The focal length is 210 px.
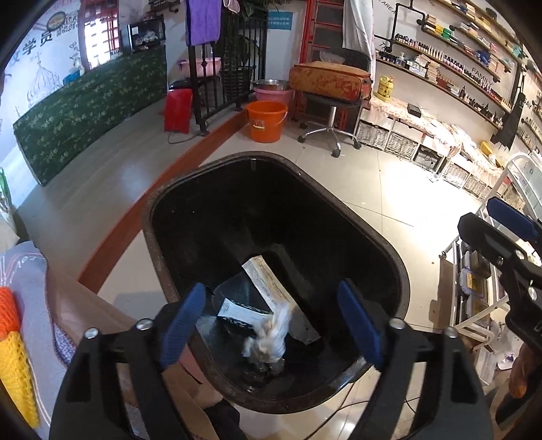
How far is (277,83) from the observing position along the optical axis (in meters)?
1.438

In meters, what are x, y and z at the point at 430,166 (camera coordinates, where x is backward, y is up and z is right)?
(-1.362, 0.539, 1.368)

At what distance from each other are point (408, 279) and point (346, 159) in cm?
135.5

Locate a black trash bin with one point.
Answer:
(162, 237)

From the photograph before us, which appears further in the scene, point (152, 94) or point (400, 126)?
point (152, 94)

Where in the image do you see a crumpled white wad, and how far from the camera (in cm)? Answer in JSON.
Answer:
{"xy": [267, 338], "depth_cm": 30.3}

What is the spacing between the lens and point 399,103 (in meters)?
1.268

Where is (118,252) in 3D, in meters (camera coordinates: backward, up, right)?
(-0.793, -0.116, -0.738)

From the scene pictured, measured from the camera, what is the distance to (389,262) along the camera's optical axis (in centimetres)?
18.1

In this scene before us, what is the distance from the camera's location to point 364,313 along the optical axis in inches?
3.04

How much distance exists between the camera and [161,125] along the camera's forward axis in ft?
4.476

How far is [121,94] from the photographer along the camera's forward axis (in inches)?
53.83

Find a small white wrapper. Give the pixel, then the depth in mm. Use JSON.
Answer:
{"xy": [236, 312], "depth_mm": 379}

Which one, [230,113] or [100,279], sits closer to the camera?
[100,279]

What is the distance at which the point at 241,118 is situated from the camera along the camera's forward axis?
1.519 meters

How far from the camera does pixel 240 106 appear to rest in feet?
5.013

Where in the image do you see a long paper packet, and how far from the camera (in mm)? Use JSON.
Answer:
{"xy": [267, 281], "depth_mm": 445}

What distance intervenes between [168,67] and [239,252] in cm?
263.9

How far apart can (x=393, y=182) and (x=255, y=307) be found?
1287 mm

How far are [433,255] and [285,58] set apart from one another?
196.3 centimetres

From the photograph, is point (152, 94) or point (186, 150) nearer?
point (186, 150)
